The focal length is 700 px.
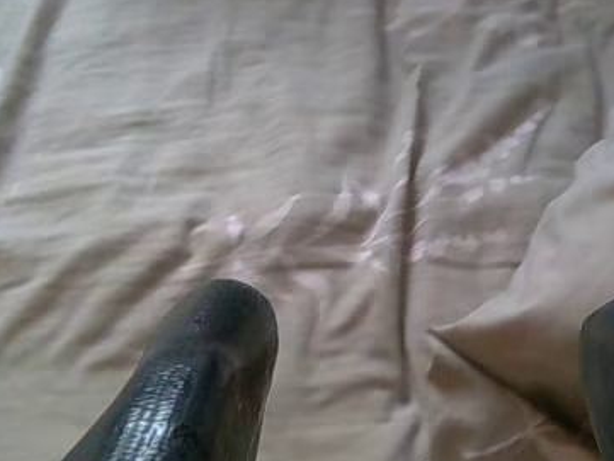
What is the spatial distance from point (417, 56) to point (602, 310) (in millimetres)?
441

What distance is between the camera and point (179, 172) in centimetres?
48.3

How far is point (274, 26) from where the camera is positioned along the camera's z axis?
551 mm

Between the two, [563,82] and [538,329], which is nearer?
[538,329]

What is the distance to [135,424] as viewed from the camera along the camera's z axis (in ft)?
0.213

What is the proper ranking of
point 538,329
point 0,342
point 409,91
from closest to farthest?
1. point 538,329
2. point 0,342
3. point 409,91

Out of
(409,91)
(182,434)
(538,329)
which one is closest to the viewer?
(182,434)

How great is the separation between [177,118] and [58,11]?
16.7 centimetres

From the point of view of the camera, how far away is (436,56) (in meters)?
0.511

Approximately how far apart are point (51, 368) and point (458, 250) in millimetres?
254

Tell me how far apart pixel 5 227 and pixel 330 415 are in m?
0.259

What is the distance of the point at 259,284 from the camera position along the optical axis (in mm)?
425

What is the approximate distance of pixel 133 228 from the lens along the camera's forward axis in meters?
0.462

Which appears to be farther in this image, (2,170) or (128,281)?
(2,170)

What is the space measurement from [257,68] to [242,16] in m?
0.060

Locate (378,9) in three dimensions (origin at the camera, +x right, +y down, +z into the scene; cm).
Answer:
(5.6, -17.1, 54.5)

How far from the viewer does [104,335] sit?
1.390 feet

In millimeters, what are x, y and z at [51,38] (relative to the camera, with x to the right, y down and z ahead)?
(-200, -151, 578)

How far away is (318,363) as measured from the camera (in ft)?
1.285

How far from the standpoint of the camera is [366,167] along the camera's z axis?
1.517ft

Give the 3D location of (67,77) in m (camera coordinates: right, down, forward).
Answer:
(-0.181, -0.115, 0.552)

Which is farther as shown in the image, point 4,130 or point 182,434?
point 4,130

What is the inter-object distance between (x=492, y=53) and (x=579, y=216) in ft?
0.733
